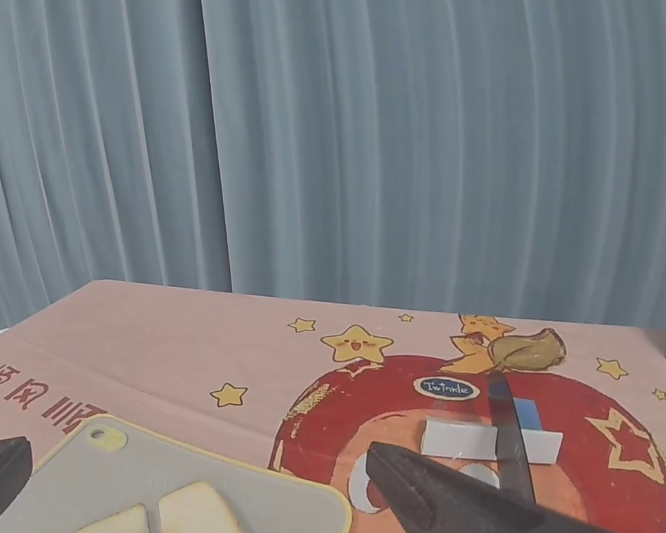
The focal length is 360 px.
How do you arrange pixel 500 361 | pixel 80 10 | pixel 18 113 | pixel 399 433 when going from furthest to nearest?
pixel 18 113 → pixel 80 10 → pixel 500 361 → pixel 399 433

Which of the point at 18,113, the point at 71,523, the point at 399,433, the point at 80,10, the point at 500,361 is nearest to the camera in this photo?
the point at 71,523

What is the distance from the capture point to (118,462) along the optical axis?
0.24 meters

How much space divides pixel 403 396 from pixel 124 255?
3.809 feet

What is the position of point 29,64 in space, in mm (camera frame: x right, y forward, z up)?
(-1082, 916, 817)

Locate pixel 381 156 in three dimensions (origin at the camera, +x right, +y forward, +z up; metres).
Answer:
(0.128, 0.898, 0.267)

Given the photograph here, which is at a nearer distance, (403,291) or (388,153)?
(388,153)

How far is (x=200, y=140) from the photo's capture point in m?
0.94

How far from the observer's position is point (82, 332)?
42.6cm

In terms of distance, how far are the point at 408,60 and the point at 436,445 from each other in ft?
2.68

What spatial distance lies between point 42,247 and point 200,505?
1.60 m

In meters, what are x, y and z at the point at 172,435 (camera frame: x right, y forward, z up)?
(-0.135, 0.279, -0.155)

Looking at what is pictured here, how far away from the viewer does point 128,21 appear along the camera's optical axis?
0.81 meters

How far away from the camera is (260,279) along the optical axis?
106.8 centimetres

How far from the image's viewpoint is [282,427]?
0.30 meters

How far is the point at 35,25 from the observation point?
861 millimetres

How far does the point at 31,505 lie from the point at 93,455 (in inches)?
2.73

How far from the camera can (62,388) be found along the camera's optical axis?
1.012 ft

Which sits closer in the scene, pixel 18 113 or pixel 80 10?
pixel 80 10

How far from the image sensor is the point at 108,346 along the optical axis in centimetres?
39.7

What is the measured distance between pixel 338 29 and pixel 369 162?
1.150ft

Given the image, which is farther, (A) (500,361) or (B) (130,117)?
(B) (130,117)

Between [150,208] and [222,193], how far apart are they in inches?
10.68
